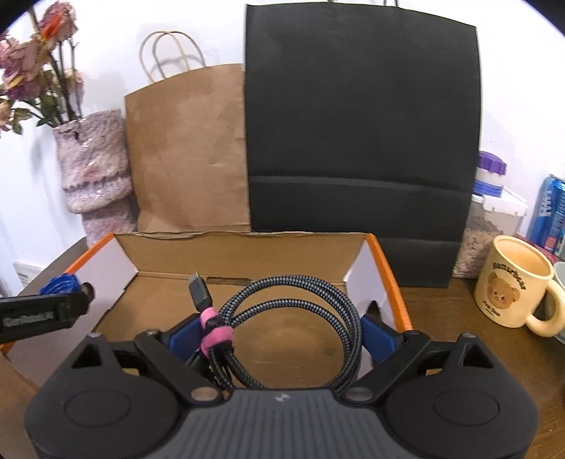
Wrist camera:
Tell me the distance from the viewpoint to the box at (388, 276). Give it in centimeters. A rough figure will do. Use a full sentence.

The box at (388, 276) is at a depth of 20cm.

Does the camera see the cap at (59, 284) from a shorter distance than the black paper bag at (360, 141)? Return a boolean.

True

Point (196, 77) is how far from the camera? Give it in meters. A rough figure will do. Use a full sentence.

The estimated depth of point (196, 77) from the camera is 0.27m.

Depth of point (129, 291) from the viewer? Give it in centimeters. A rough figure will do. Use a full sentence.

From the viewpoint of this photo, point (129, 291) is 30cm away.

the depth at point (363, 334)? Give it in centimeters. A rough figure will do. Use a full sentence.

From where the picture was taken, point (363, 334) is about 13cm away.

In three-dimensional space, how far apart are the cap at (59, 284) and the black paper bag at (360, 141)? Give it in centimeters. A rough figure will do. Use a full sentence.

The distance of the cap at (59, 284) from the black paper bag at (360, 141) is about 30cm.

